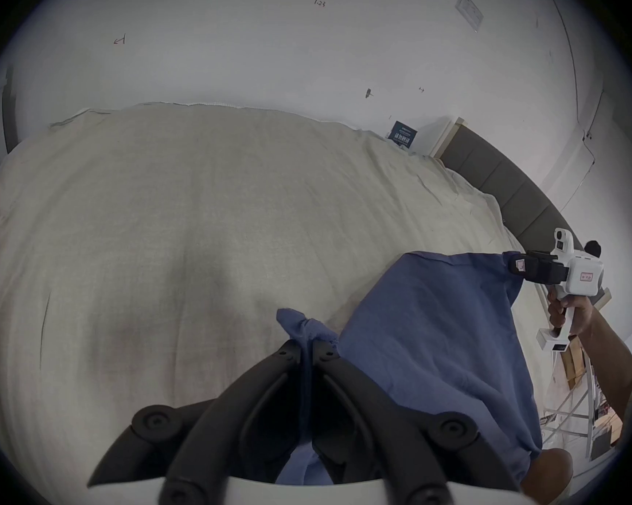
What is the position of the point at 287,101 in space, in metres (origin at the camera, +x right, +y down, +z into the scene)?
(-0.101, -0.563, 0.634)

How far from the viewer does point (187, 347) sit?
116 millimetres

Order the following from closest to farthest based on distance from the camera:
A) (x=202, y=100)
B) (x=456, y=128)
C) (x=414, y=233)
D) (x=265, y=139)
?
(x=414, y=233) → (x=265, y=139) → (x=202, y=100) → (x=456, y=128)

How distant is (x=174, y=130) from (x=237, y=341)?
16.23 inches

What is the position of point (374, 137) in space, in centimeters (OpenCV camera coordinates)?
(24.4, -47.9, 75.2)

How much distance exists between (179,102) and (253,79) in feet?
0.872

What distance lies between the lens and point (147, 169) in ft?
0.672

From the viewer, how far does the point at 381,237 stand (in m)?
0.280

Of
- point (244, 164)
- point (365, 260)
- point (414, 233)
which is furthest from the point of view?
point (414, 233)

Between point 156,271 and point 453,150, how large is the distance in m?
1.308

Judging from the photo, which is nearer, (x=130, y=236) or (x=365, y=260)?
(x=130, y=236)

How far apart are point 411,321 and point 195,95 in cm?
84.6

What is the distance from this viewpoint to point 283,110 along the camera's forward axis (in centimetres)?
65.3

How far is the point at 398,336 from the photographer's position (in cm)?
18.5

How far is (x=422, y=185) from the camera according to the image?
1.753 feet

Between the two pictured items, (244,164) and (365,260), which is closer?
(365,260)

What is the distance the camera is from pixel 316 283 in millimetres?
193

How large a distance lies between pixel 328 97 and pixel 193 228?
0.784 meters

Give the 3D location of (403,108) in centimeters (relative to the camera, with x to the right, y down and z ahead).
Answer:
(42.5, -69.5, 78.6)

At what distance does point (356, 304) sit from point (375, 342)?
0.040 m

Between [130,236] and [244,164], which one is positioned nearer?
[130,236]

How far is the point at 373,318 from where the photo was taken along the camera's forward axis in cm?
19.0

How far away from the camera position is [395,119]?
82.7 centimetres
